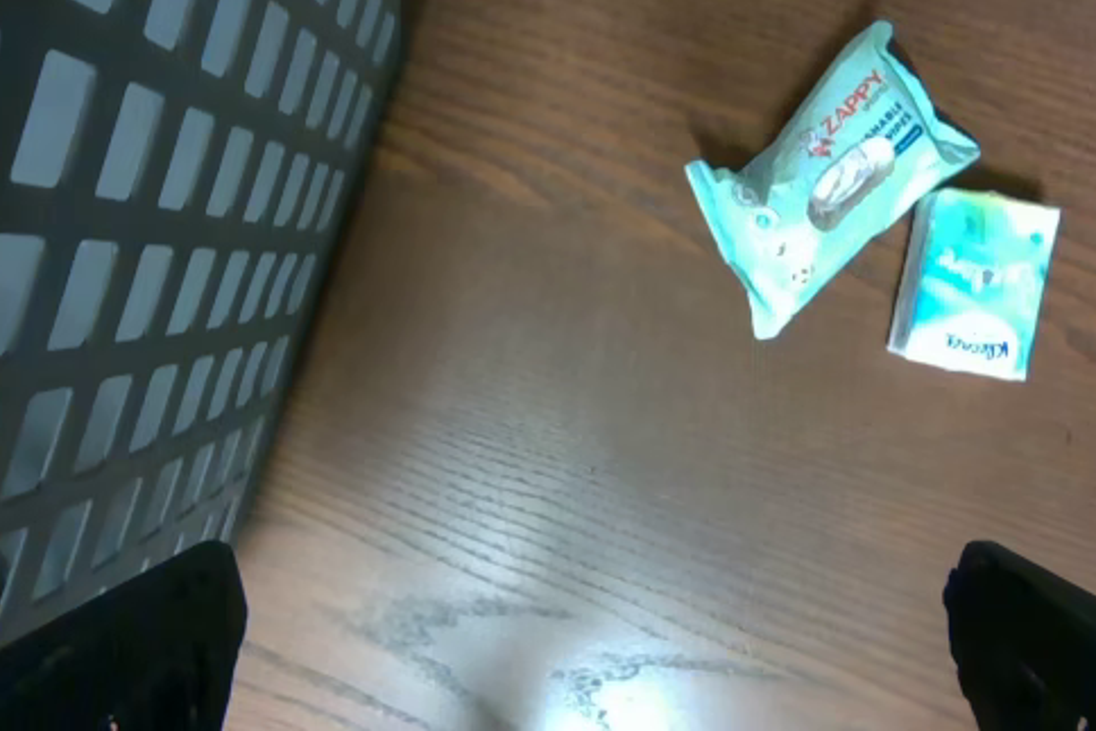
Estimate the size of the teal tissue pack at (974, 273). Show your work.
Physical span ≈ 7.5 cm
Edge pixels: (954, 371), (992, 193)
Span in pixels = sqrt((992 - 954)^2 + (371 - 193)^2) = 182 px
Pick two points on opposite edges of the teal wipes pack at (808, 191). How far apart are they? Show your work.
Physical span ≈ 10.4 cm
Edge pixels: (722, 257), (930, 100)
Span in pixels = sqrt((930 - 722)^2 + (257 - 100)^2) = 261 px
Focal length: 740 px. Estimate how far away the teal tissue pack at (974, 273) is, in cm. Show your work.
Depth = focal length * physical span / span in pixels = 740 * 7.5 / 182 = 30.5 cm
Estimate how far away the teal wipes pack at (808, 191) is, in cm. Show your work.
Depth = focal length * physical span / span in pixels = 740 * 10.4 / 261 = 29.5 cm
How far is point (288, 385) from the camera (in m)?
0.355
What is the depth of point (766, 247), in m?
0.303
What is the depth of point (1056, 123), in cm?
32.6
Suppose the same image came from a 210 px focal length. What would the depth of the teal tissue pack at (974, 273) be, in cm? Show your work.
Depth = focal length * physical span / span in pixels = 210 * 7.5 / 182 = 8.7 cm
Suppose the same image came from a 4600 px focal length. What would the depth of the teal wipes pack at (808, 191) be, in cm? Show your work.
Depth = focal length * physical span / span in pixels = 4600 * 10.4 / 261 = 183.3 cm
